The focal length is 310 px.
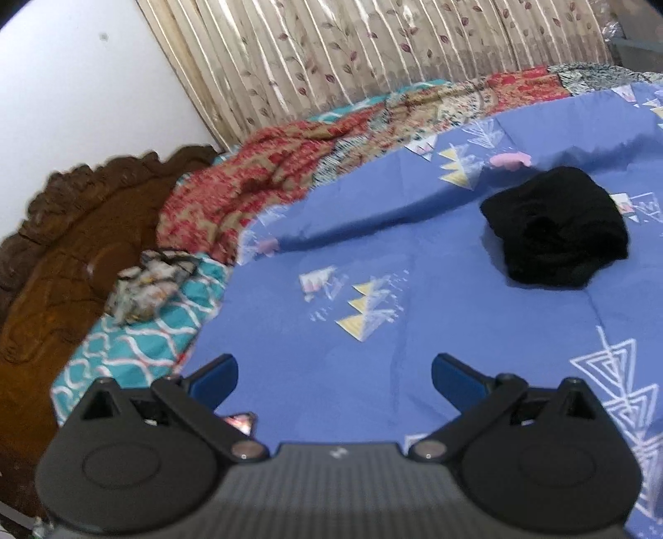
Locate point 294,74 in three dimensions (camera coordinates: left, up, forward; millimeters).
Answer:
(192, 922, 1111)

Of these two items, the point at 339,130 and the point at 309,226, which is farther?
the point at 339,130

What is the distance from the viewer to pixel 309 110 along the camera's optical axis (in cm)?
121.6

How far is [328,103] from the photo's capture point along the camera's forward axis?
3.845 feet

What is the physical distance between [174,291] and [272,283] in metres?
0.236

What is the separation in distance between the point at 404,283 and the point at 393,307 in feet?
0.170

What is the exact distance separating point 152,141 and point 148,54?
53.8 centimetres

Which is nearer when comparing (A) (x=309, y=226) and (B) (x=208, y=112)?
(A) (x=309, y=226)

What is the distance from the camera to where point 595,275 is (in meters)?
0.295

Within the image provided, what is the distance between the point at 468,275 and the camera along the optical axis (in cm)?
41.3

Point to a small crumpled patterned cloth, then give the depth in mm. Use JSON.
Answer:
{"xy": [151, 286], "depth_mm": 607}

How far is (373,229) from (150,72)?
1347mm

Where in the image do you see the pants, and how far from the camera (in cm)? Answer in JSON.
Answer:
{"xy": [555, 228], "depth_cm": 31.1}

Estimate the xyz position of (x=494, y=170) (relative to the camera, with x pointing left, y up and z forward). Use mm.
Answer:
(-282, 209, 481)

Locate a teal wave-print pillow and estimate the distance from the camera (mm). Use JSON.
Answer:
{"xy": [137, 344], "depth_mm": 549}

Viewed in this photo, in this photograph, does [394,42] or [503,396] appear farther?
[394,42]

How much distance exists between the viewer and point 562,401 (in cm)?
6.9

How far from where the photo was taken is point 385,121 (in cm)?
90.6

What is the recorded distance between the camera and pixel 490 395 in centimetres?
7.9

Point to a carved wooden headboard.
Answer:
[66,265]

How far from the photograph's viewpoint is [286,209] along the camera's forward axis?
0.804m
